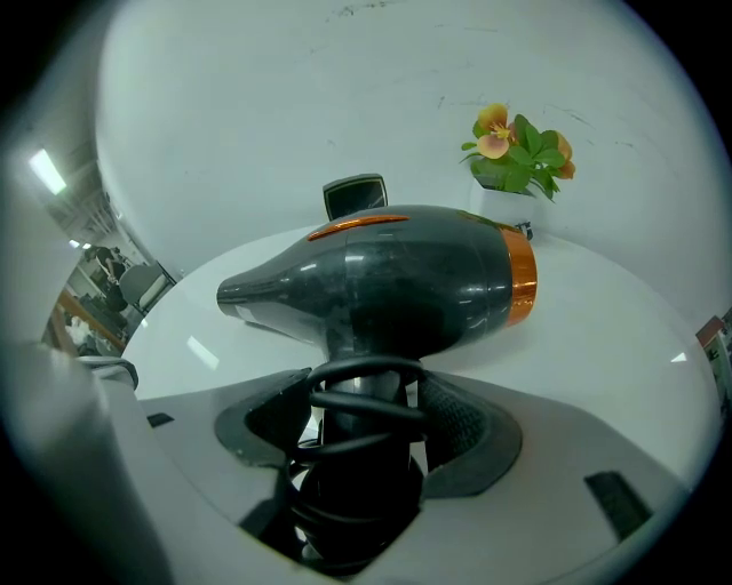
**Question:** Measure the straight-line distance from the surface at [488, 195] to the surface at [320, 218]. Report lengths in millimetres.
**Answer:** ~267 mm

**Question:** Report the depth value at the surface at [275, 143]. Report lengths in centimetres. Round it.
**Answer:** ~22 cm

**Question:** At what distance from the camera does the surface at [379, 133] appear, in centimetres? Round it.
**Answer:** ~18 cm

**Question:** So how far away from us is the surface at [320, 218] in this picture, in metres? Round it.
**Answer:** ~0.30 m

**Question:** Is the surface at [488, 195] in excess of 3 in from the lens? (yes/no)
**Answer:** yes

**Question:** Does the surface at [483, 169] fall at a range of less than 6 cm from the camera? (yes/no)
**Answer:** no

